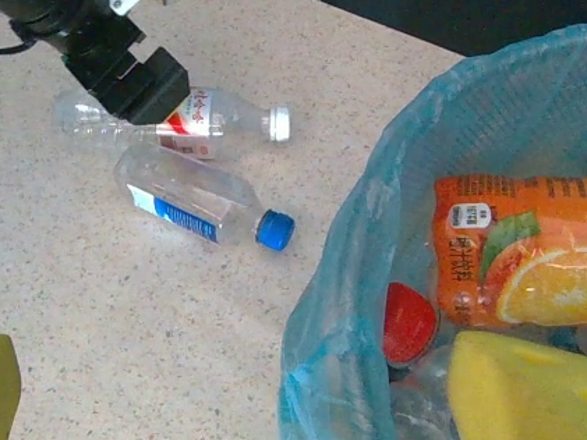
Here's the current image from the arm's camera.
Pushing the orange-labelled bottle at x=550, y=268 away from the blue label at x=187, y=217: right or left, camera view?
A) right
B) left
A) right
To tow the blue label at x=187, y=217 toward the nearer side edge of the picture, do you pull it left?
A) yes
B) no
A) yes
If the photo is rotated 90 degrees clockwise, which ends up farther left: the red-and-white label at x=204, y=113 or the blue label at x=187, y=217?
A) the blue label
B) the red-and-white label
A) the blue label
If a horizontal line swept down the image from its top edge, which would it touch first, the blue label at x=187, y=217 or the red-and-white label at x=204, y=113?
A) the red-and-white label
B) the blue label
A) the red-and-white label
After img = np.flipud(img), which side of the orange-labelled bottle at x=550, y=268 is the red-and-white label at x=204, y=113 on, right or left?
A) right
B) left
B) left
